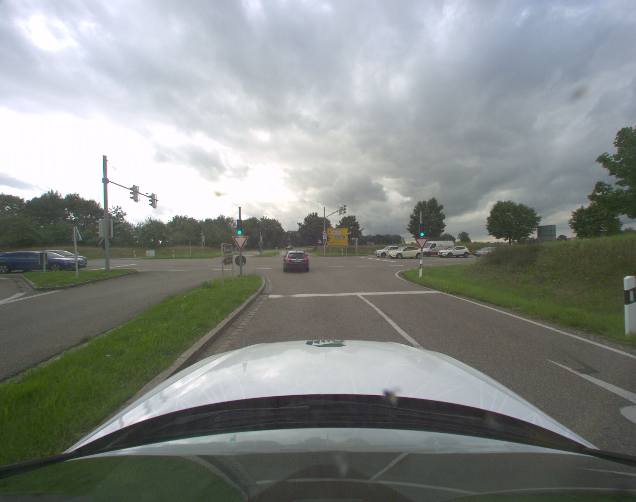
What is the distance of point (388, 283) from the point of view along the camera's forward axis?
11.2 m

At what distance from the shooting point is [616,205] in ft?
40.6

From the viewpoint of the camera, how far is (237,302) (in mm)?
6541

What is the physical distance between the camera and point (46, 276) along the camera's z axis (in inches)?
512

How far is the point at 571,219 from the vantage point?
53998mm

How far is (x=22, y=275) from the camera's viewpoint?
1460cm

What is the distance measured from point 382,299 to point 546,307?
3930 mm

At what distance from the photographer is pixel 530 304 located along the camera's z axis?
6082 millimetres

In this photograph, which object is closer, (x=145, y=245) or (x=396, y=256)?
(x=396, y=256)

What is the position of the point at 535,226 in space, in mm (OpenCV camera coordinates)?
(43477, -4614, 48494)

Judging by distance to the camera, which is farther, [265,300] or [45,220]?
[45,220]

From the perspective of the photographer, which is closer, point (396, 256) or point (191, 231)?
point (396, 256)

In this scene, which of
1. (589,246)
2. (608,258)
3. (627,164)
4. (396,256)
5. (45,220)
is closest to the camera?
(608,258)

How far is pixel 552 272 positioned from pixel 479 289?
2.87 m

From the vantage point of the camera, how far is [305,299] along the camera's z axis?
762 centimetres

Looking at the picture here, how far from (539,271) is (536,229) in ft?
173

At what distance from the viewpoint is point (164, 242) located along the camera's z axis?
4927cm

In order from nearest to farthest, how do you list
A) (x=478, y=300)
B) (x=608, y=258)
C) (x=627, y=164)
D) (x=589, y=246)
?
(x=478, y=300) < (x=608, y=258) < (x=589, y=246) < (x=627, y=164)

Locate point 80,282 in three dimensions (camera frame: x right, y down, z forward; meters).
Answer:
(-11.81, 1.61, 11.63)

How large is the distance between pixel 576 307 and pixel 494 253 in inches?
284

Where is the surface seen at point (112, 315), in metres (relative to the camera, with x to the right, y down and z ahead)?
(-5.46, 1.68, 6.18)

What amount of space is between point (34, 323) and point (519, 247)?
1786 centimetres

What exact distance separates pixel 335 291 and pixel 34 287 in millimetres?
13759
